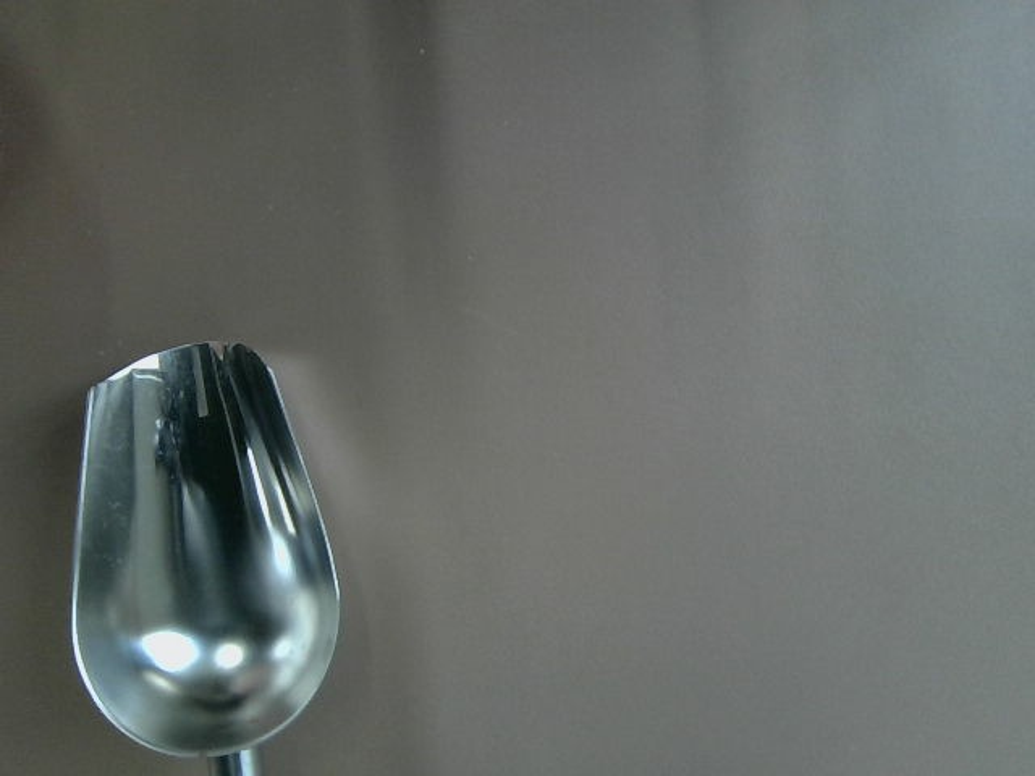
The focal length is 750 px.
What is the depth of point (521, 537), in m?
0.303
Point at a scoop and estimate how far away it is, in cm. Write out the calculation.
Pixel: (201, 568)
Endpoints: (73, 559), (332, 559)
Apparent size = 332 - 73 = 259 px
Actual size ≈ 9.4 cm
Distance = focal length * actual size / apparent size = 750 * 9.4 / 259 = 27.2 cm
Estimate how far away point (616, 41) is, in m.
0.284
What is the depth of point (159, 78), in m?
0.283
